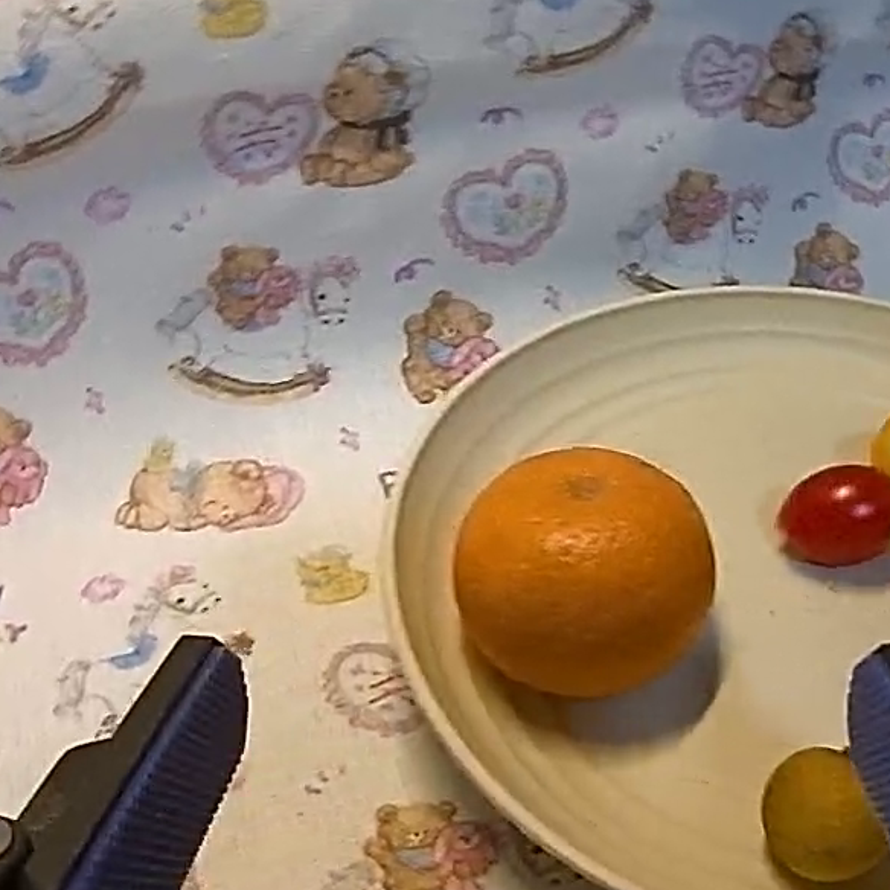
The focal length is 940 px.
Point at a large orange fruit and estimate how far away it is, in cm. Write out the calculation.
Pixel: (582, 563)
Edges: (453, 573), (715, 573)
Size in pixels = 715 - 453 = 262 px
Real size ≈ 4.8 cm
Distance = focal length * real size / size in pixels = 940 * 4.8 / 262 = 17.2 cm
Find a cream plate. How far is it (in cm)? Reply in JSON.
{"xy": [742, 390], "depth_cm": 25.2}
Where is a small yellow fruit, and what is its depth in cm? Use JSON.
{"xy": [819, 823], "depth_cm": 13.5}
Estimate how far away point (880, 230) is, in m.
0.302
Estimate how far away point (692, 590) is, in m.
0.167
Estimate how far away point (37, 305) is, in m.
0.209
